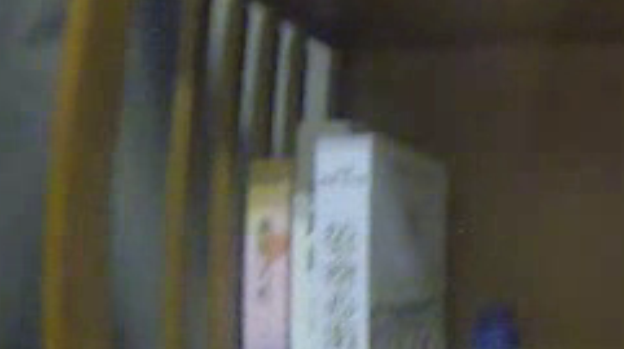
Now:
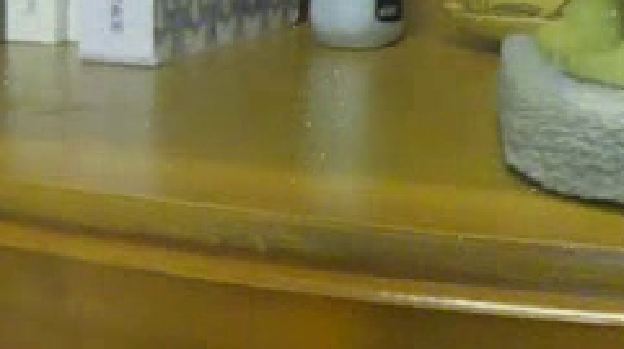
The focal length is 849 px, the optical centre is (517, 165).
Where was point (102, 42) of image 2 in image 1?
out of view
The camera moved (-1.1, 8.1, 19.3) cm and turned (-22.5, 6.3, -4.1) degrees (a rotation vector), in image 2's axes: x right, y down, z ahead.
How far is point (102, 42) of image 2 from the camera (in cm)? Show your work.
Same point in image 1: out of view, so can't triangulate
Depth ≈ 27.9 cm
